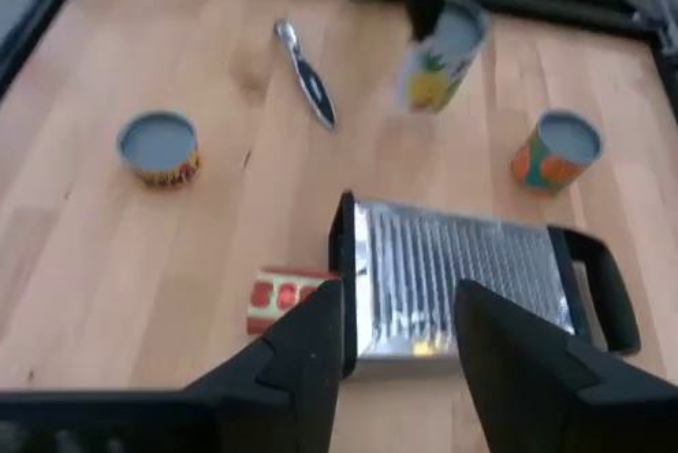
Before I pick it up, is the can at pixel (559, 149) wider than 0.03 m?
Yes

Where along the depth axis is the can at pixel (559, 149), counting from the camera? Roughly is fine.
40 cm

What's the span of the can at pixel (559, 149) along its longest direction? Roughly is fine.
8 cm

